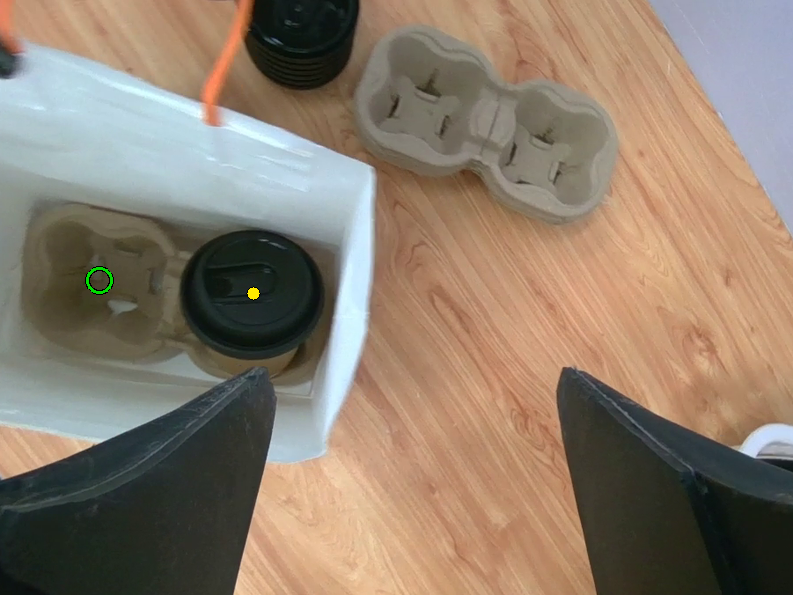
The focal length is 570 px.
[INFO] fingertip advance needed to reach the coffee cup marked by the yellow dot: 6 inches
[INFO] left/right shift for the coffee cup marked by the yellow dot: 4 inches to the left
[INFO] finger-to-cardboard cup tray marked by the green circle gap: 13 inches
